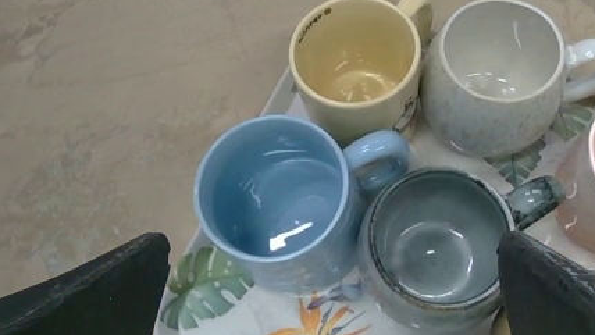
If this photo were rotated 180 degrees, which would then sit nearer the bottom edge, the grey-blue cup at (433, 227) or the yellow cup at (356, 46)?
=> the yellow cup
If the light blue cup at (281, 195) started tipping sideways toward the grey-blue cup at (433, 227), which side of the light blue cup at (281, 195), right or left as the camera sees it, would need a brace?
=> right
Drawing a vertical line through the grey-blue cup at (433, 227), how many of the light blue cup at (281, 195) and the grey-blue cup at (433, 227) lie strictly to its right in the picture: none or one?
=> none
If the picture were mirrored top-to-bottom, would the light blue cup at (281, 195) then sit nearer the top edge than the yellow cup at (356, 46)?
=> yes
